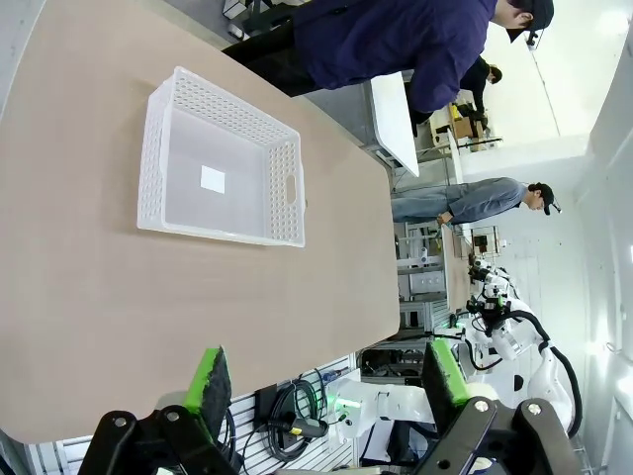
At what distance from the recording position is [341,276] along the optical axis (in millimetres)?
854

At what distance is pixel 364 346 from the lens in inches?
36.02

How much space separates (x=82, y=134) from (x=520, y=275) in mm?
5065

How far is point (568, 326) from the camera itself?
156.06 inches

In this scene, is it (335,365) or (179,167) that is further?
(335,365)

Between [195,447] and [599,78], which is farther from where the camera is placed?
[599,78]

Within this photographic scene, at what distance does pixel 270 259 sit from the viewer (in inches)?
24.97

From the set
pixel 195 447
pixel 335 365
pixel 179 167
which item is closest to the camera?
pixel 195 447

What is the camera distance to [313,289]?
740 millimetres

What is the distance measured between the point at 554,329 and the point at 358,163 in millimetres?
4599

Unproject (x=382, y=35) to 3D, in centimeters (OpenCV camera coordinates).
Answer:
(17.7, -55.5, 83.9)

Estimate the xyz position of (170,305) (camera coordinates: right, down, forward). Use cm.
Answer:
(-19.3, 8.3, 44.4)

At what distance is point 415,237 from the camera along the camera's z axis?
3.325 metres

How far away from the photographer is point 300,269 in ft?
2.333

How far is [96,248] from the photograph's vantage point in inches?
14.22

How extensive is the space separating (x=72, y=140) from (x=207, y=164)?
222 millimetres

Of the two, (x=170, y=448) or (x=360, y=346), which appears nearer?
(x=170, y=448)

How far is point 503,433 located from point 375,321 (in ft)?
3.062

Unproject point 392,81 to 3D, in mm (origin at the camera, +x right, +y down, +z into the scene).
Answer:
(363, -769, 1574)

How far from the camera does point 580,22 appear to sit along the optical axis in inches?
120.52

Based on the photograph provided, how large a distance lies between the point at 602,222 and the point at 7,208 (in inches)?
184.90

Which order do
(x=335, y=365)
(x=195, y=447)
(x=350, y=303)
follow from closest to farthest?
1. (x=195, y=447)
2. (x=350, y=303)
3. (x=335, y=365)

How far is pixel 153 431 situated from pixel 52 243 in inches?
12.83
